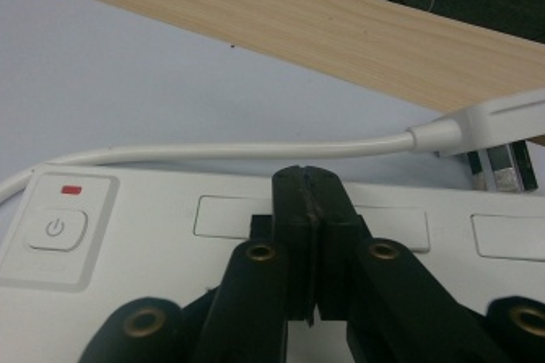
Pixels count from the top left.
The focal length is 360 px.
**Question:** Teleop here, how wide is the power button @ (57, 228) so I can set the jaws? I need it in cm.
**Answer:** about 1.3 cm

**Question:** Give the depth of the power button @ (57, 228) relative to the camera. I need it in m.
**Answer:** about 0.111 m

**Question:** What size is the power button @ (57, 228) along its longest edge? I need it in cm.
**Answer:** about 1.9 cm

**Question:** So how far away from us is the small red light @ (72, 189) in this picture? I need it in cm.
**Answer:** about 11.8 cm

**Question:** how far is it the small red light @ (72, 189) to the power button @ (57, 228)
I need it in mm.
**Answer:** about 14 mm

